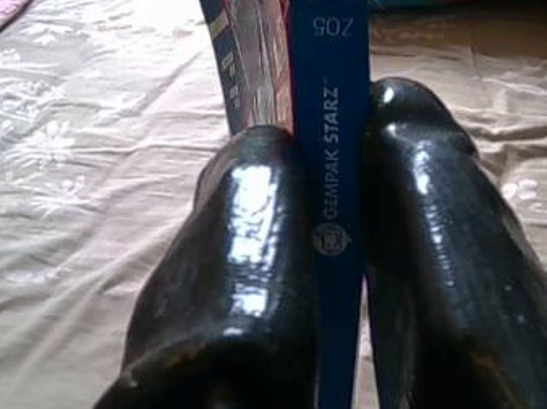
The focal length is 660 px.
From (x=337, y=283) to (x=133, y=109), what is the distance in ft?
2.56

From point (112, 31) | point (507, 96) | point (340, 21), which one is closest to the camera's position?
point (340, 21)

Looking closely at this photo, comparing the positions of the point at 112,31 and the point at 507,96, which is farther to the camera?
the point at 112,31

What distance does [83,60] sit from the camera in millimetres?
928

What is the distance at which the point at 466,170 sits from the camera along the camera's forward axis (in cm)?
7.3

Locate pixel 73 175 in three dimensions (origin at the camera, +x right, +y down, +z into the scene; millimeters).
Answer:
(-225, -32, 743)

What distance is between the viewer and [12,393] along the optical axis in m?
0.53

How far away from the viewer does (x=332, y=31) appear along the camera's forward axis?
0.258 ft

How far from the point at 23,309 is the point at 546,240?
1.677 ft

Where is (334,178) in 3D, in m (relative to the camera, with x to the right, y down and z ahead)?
(0.008, -0.003, 0.086)

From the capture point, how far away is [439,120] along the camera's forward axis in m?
0.08

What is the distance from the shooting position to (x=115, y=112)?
2.734 ft

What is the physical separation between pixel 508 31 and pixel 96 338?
729mm

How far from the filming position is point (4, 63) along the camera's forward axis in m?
0.92

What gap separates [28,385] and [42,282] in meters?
0.12

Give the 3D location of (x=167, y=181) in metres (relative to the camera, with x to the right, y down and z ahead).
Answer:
(-0.118, -0.025, 0.729)

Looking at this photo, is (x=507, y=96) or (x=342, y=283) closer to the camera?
(x=342, y=283)

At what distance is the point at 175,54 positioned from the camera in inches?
36.77

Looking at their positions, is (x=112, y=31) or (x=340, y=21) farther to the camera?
(x=112, y=31)

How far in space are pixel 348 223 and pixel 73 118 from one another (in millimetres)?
791

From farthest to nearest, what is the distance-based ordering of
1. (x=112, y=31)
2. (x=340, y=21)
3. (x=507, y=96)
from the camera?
(x=112, y=31), (x=507, y=96), (x=340, y=21)

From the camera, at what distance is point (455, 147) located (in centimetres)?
7.7

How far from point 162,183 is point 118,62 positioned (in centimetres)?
27.9
